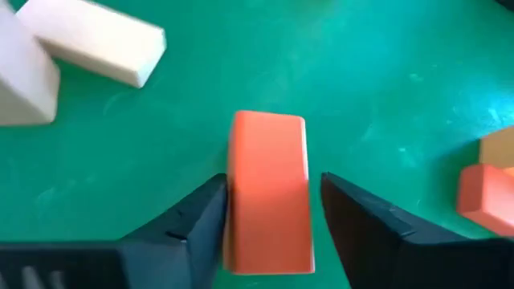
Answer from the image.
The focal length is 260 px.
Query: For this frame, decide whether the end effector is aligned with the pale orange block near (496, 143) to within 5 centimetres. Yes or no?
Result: No
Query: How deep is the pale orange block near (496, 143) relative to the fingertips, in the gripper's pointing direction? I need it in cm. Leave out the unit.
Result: 4.4
